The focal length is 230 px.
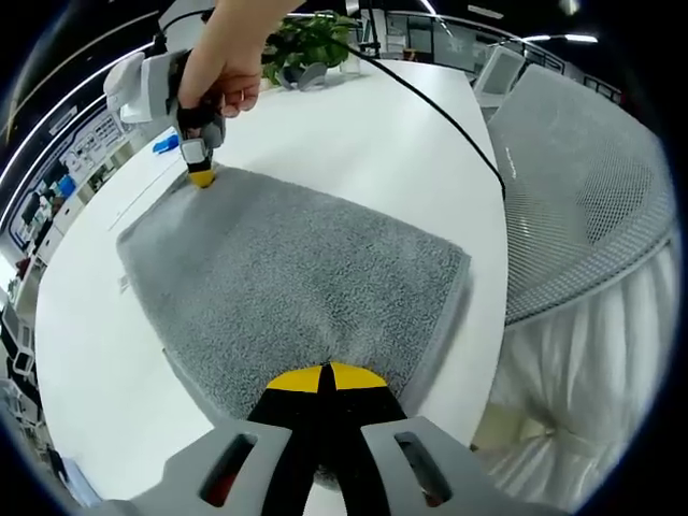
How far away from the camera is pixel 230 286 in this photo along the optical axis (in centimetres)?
14.8

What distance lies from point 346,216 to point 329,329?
0.089 m

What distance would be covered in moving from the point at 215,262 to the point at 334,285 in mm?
97

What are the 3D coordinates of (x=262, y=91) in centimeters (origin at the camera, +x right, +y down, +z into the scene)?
(-27.2, -63.7, 65.1)

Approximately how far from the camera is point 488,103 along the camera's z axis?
2.430 feet

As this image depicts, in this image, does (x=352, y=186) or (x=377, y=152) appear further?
(x=377, y=152)

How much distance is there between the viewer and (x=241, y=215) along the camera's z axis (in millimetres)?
189

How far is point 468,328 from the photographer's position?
132mm

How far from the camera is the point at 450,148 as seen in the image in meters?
0.262

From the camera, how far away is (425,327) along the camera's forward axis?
12.0 cm

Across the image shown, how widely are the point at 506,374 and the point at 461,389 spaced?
0.130 m

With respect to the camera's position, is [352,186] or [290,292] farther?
[352,186]

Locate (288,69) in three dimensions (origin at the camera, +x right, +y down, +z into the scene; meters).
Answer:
(-0.152, -0.629, 0.538)

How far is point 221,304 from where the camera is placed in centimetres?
14.0

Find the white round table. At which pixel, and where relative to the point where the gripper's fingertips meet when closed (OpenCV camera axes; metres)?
(355, 140), offset (0.031, -0.221, 0.164)

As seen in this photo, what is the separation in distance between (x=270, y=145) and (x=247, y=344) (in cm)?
30.3

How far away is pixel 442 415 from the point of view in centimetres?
10.2

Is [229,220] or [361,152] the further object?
[361,152]
